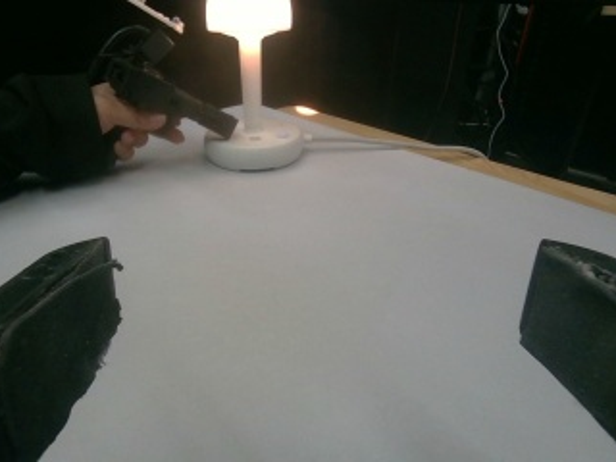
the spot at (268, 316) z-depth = 265 mm
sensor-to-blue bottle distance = Can't see any blue bottle
